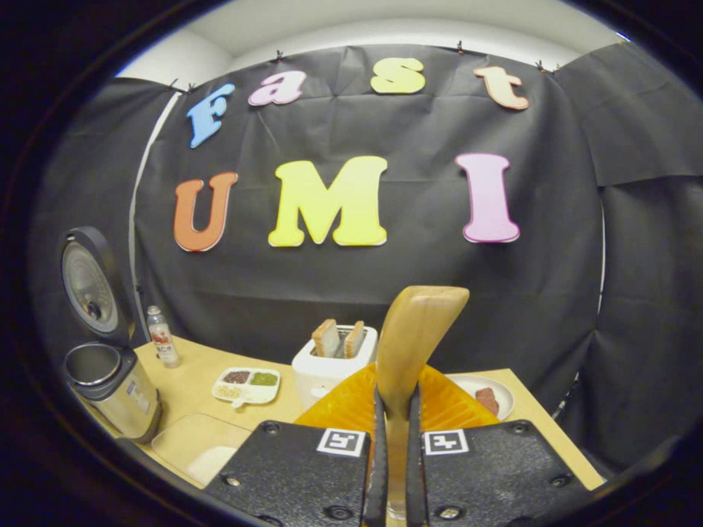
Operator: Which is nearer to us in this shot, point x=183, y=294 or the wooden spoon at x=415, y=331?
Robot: the wooden spoon at x=415, y=331
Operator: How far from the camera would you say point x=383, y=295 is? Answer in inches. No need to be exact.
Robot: about 26 inches
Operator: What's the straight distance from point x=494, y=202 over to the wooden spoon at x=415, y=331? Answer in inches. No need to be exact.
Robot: about 25 inches
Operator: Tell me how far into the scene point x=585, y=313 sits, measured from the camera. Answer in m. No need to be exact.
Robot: about 0.51 meters
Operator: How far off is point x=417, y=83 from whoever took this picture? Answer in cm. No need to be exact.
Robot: about 61 centimeters
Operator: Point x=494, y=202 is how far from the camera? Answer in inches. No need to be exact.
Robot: about 22 inches
